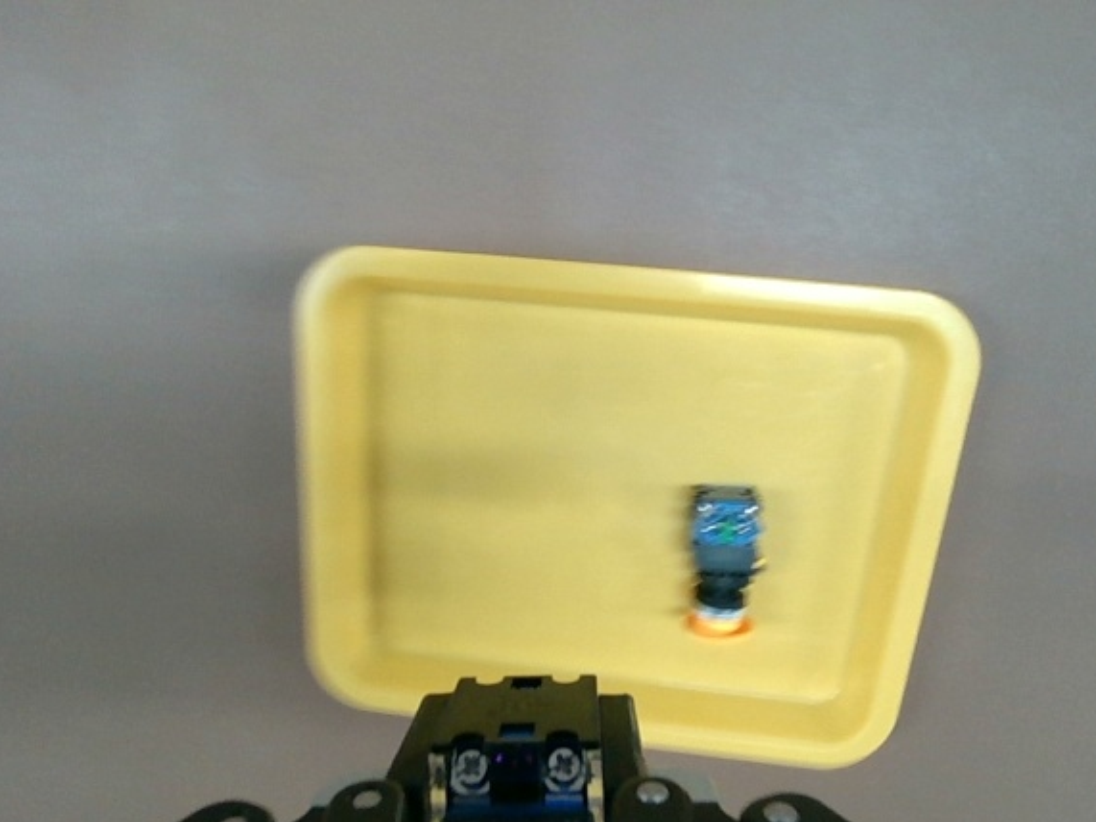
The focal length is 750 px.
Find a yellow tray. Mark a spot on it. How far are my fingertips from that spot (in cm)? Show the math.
Where the fingertips would meet: pixel (527, 734), depth ≈ 16.4 cm
Yellow tray: pixel (515, 421), depth ≈ 40.4 cm
Ahead = object depth - fingertip depth = 40.4 - 16.4 = 24.0 cm
Right of the fingertips ≈ -2.2 cm
Down from the fingertips ≈ -8.3 cm
Total distance = √(ahead² + right² + down²) = √(24.0² + (-2.2)² + (-8.3)²) = 25.5 cm
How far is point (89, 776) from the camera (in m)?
0.512
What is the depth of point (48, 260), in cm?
40.8
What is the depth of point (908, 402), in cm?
37.3
